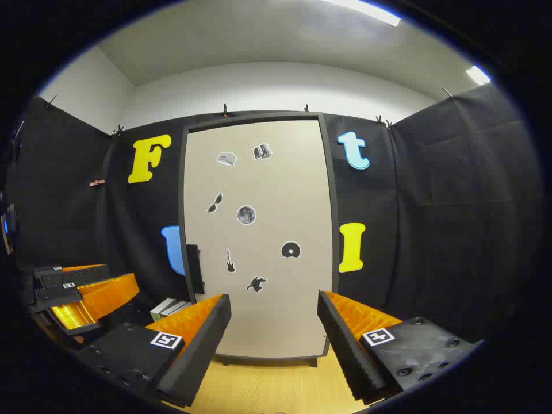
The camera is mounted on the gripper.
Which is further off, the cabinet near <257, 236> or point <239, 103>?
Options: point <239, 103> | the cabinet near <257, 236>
point <239, 103>

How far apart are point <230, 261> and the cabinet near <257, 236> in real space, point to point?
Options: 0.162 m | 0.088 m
0.088 m

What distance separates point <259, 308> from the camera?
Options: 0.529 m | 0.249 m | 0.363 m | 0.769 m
0.363 m

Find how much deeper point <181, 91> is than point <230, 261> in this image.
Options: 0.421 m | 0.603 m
0.603 m

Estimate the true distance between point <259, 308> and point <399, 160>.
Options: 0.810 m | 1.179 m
1.179 m

